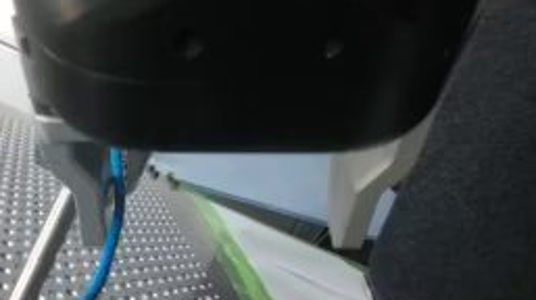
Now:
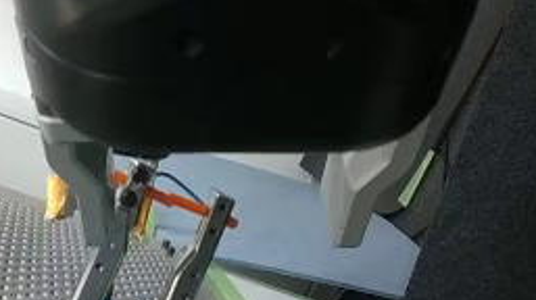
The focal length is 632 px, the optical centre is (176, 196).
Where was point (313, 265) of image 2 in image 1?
[295, 202]
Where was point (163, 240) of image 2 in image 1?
[149, 165]
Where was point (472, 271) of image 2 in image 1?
[448, 211]
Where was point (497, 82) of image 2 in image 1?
[489, 27]
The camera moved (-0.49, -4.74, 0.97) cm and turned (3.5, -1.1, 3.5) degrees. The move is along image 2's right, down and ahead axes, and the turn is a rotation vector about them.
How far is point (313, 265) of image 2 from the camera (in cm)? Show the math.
Same point in image 1: (295, 202)
Lens distortion: small
Without the rotation = (295, 202) rotated by (-3.5, 1.1, -3.5) degrees = (309, 233)
Disparity in y = 233 - 265 = -32 px
Pixels from centre = 233 - 196 = 37 px
Depth = (focal length × move down - pixels from centre × move ahead) / disparity = (632 × (-4.74) - 37 × 0.97) / (-32) = (-2995.68 - 35.89) / (-32) = -3031.57 / (-32) = 94.7 cm
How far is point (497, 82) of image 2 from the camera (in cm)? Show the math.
Same point in image 1: (489, 27)
Lens distortion: small
Without the rotation = (489, 27) rotated by (-3.5, 1.1, -3.5) degrees = (490, 47)
Disparity in y = 47 - 82 = -35 px
Pixels from centre = 47 - 196 = -149 px
Depth = (focal length × move down - pixels from centre × move ahead) / disparity = (632 × (-4.74) - (-149) × 0.97) / (-35) = (-2995.68 - (-144.53)) / (-35) = -2851.15 / (-35) = 81.5 cm
